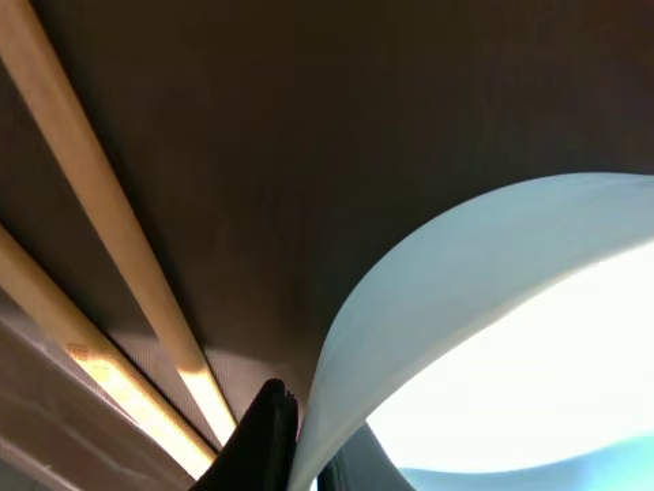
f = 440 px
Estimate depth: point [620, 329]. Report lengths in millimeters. 102 millimeters, roughly.
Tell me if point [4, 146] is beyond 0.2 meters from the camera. no
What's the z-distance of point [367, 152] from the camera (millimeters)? I'd say 82 millimeters.
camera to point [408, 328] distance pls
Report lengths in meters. The depth is 0.071 meters.
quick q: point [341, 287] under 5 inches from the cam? yes
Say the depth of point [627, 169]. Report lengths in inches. Maybe 3.6 inches.
